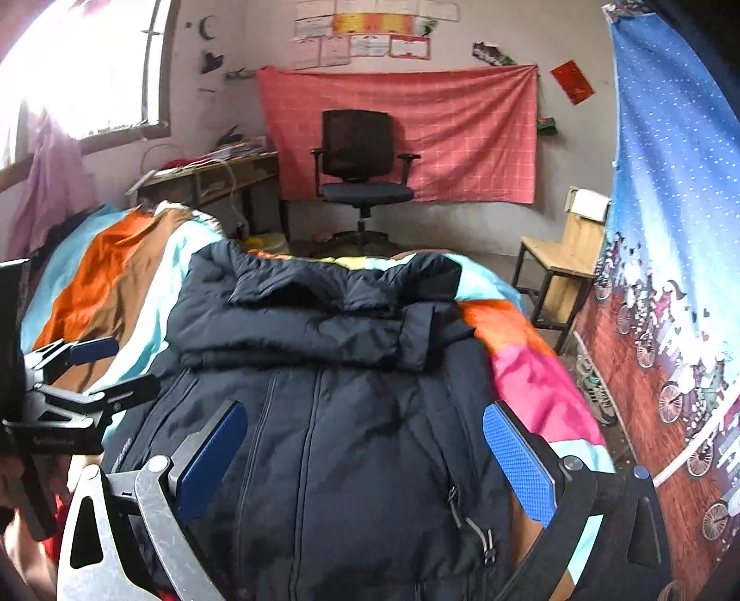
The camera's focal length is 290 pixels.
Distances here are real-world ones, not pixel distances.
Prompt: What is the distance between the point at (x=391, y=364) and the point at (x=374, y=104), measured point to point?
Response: 70.9 in

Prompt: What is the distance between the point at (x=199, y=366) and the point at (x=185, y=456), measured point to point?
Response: 12.8 in

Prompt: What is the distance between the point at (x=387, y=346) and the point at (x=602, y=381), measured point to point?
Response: 35.1 in

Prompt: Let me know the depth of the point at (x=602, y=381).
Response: 27.9 in

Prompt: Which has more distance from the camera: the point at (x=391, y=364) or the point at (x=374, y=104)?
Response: the point at (x=374, y=104)

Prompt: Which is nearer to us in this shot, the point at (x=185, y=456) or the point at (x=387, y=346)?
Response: the point at (x=185, y=456)

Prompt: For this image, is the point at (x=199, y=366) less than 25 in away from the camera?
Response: yes

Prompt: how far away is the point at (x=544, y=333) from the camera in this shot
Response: 45.8 in

